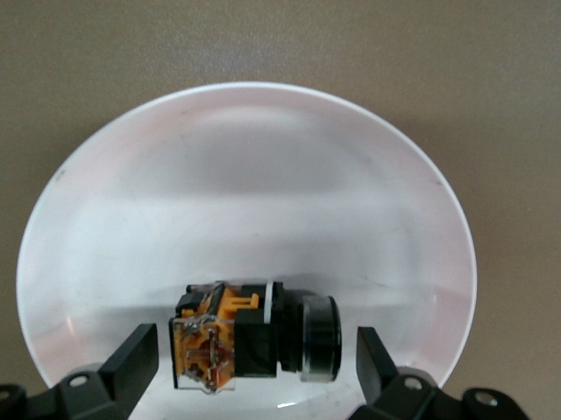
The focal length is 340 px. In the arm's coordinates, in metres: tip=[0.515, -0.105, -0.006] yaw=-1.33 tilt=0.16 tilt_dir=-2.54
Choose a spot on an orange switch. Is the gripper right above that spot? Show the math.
Orange switch: pixel (254, 338)
Where the gripper would land: (260, 334)
Offset right in the picture ≈ -0.002 m
Offset up in the picture ≈ 0.020 m
Picture right, in the arm's axes = (cos(yaw), sin(yaw)) = (cos(-1.33), sin(-1.33)) = (0.238, -0.971)
Picture up, in the arm's axes = (-sin(yaw), cos(yaw)) = (0.971, 0.238)
Move = offset right × picture right + offset up × picture up = -0.002 × (0.238, -0.971) + 0.020 × (0.971, 0.238) = (0.019, 0.007) m
Target = tip + move = (0.515, -0.105) + (0.019, 0.007) = (0.534, -0.098) m
Length of the move = √(0.019² + 0.007²) = 0.02025 m
Lined up (within 0.02 m)? 0.02025 ≥ 0.02, so no
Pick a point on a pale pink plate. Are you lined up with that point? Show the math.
Pale pink plate: pixel (246, 193)
Where the gripper would land: (260, 334)
Offset right in the picture ≈ -0.004 m
Offset up in the picture ≈ 0.071 m
Picture right, in the arm's axes = (cos(yaw), sin(yaw)) = (cos(-1.33), sin(-1.33)) = (0.238, -0.971)
Picture up, in the arm's axes = (-sin(yaw), cos(yaw)) = (0.971, 0.238)
Move = offset right × picture right + offset up × picture up = -0.004 × (0.238, -0.971) + 0.071 × (0.971, 0.238) = (0.068, 0.021) m
Target = tip + move = (0.515, -0.105) + (0.068, 0.021) = (0.583, -0.084) m
Length of the move = √(0.068² + 0.021²) = 0.071 m
Lined up (within 0.02 m)? 0.071 ≥ 0.02, so no
